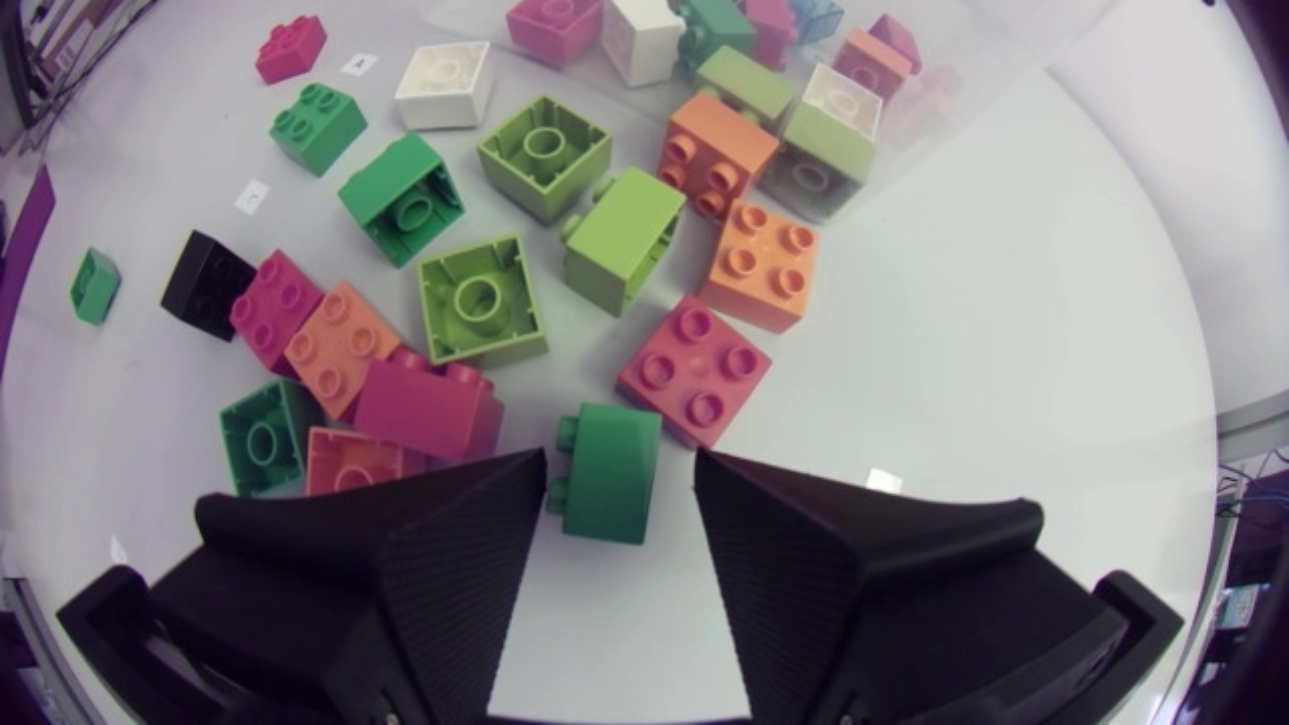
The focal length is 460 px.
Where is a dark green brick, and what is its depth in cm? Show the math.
Pixel: (611, 470)
Edge pixels: (593, 537), (612, 405)
Size in pixels = √((612 − 593)² + (537 − 405)²) = 133 px
Physical size ≈ 3.1 cm
Depth = focal length × physical size ÷ size in pixels = 460 × 3.1 ÷ 133 = 10.7 cm
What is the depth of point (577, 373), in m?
0.139
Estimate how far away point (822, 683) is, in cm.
5.0
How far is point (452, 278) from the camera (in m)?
0.129
